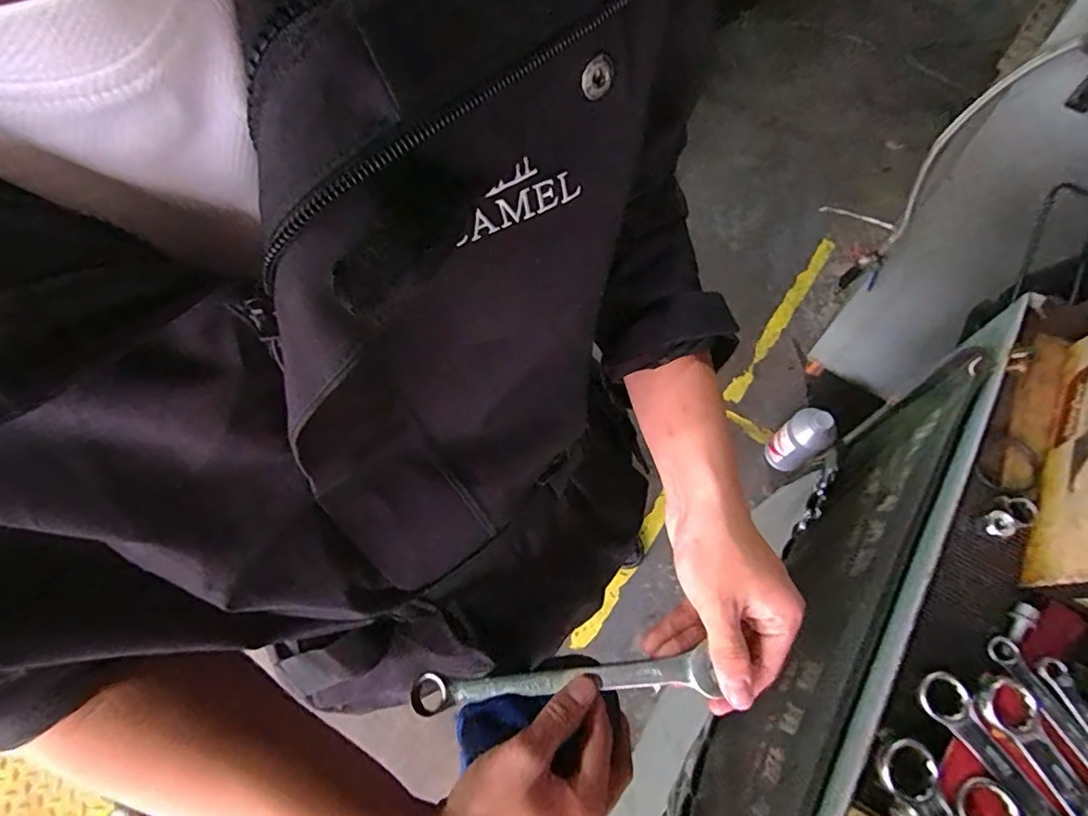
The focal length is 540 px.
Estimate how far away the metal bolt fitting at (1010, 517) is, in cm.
38.3
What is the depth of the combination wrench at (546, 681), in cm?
35.1
